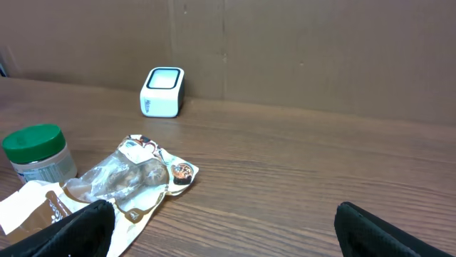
Ignoring sideways offset, the round green lid at (37, 142) is ahead of the fingertips along the tool axis by 0.19 m.
The packet at (141, 174) has a depth from the camera of 0.33 m.
Relative to the jaws, the side-to-side position of the packet at (141, 174) is 0.12 m to the left.
In the left-right direction, the round green lid at (37, 142) is displaced from the claw by 0.25 m to the left.
